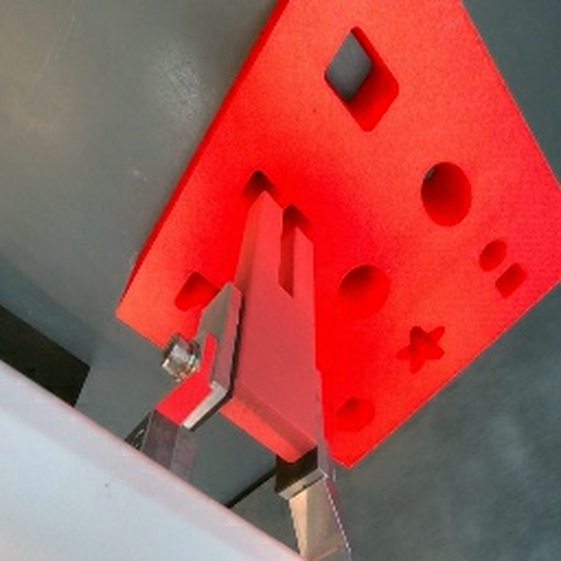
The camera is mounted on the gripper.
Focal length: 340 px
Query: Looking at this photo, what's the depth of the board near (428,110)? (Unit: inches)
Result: Approximately 7.2 inches.
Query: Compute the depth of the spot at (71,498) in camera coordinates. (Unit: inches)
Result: Approximately 2.4 inches.
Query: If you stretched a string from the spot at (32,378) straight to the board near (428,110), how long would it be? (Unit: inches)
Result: Approximately 12.4 inches.
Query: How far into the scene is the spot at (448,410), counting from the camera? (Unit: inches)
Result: Approximately 12.1 inches.
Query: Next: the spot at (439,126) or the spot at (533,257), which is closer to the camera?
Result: The spot at (439,126).
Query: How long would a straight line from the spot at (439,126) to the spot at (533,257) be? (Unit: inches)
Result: Approximately 4.2 inches.
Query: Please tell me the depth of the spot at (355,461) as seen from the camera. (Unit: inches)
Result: Approximately 12.4 inches.
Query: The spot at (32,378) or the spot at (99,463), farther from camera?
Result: The spot at (32,378).
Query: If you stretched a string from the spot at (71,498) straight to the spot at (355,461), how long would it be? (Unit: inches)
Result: Approximately 11.5 inches.
